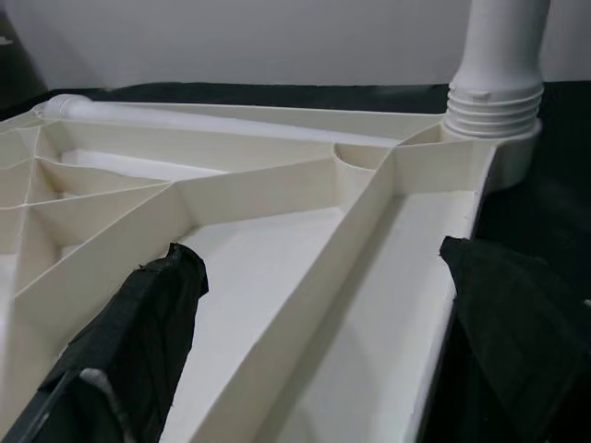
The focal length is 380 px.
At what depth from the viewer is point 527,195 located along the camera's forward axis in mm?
248

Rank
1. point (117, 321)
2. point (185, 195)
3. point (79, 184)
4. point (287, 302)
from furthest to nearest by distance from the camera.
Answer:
point (79, 184) > point (185, 195) > point (287, 302) > point (117, 321)

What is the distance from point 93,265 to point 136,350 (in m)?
0.174

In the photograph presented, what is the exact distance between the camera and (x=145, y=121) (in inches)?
14.91

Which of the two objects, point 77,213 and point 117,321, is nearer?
point 117,321

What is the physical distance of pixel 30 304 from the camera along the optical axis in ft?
0.608

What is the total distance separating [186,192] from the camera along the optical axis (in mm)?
263

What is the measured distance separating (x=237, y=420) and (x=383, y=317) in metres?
0.081

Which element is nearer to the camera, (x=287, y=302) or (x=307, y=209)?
(x=287, y=302)

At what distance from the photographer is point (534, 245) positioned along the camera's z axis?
211mm

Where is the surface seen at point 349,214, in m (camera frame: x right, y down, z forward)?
(0.026, -0.003, 0.200)

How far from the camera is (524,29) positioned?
0.214m

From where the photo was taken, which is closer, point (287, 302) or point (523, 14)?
point (287, 302)

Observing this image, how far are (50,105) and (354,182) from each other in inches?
15.45

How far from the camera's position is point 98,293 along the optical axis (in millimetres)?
217

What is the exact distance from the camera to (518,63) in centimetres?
22.1

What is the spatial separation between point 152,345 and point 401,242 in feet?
0.573

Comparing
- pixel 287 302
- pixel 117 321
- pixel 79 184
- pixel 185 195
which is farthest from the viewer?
pixel 79 184

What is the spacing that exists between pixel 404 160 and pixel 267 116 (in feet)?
0.452

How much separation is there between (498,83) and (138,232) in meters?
0.236

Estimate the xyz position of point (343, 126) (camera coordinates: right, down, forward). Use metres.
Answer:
(0.036, -0.077, 0.311)

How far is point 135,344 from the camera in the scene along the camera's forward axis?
6.5cm

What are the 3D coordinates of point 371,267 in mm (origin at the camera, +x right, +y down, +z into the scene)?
(39, 25, 207)
